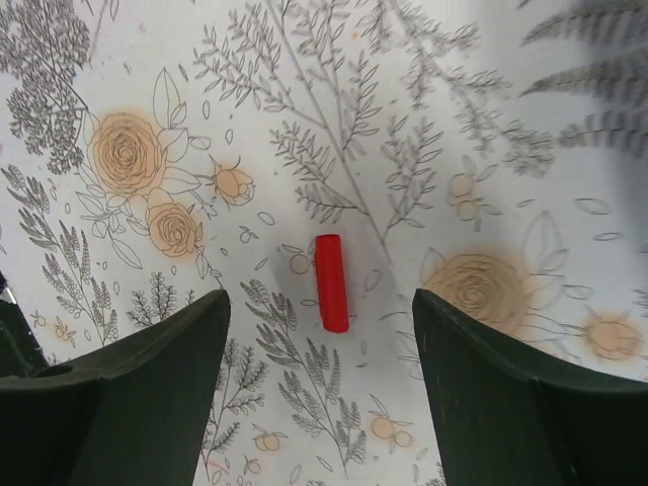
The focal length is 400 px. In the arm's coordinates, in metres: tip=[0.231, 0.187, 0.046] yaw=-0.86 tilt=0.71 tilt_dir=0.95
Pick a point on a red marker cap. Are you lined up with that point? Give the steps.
Red marker cap: at (329, 267)
Where the gripper would land if lowered straight down: (332, 282)
Gap right in the picture ≈ -0.001 m
Gap up in the picture ≈ 0.006 m
Picture right, in the arm's axes = (cos(yaw), sin(yaw)) = (cos(-0.86), sin(-0.86)) = (0.652, -0.758)
Picture up, in the arm's axes = (-sin(yaw), cos(yaw)) = (0.758, 0.652)
Move = gap right × picture right + gap up × picture up = -0.001 × (0.652, -0.758) + 0.006 × (0.758, 0.652) = (0.004, 0.005) m
Target = tip + move = (0.231, 0.187) + (0.004, 0.005) = (0.235, 0.192) m
Distance to move = √(0.004² + 0.005²) = 0.006 m
Lined up (within 0.02 m)? 0.006 < 0.02, so yes
